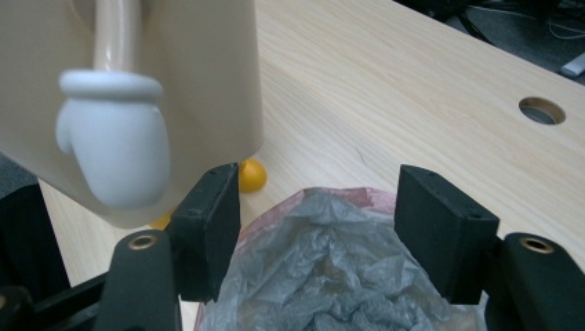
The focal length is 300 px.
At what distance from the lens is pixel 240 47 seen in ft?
0.587

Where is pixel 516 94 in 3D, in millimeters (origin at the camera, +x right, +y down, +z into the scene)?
(288, -90, 380)

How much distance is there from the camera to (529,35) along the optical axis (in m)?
1.523

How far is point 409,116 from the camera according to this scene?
364 millimetres

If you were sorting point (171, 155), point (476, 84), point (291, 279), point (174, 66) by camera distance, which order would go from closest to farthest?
point (174, 66) → point (171, 155) → point (291, 279) → point (476, 84)

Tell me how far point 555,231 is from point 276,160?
27.3 cm

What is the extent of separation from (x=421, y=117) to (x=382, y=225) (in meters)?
0.186

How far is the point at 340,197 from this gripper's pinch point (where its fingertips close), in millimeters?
136

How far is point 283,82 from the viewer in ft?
1.347

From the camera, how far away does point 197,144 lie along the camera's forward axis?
19.9 cm

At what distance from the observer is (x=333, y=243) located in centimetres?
24.1

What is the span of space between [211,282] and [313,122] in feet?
0.998

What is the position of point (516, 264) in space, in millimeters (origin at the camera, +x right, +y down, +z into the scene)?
(45, 20, 59)

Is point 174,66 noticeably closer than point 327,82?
Yes

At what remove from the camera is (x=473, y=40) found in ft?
1.495

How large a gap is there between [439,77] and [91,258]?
45.5 centimetres

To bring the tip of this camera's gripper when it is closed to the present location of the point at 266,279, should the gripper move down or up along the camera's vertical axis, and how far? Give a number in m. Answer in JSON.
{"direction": "down", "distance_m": 0.080}

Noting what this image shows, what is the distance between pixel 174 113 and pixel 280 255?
129 millimetres

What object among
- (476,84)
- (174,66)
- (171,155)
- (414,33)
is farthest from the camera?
(414,33)

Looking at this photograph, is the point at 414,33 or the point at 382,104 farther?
the point at 414,33

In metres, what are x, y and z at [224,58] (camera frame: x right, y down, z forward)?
(-0.039, -0.062, 0.174)

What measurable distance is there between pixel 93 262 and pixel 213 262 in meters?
0.263

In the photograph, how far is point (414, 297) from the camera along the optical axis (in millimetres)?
210

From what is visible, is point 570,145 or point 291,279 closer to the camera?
point 291,279

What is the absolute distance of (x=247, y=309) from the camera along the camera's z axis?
8.48 inches

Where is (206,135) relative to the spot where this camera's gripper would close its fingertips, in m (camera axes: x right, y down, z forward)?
(-0.066, -0.026, 0.088)

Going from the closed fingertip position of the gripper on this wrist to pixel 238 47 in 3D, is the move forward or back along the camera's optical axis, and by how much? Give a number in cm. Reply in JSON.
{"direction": "forward", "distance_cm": 6.4}
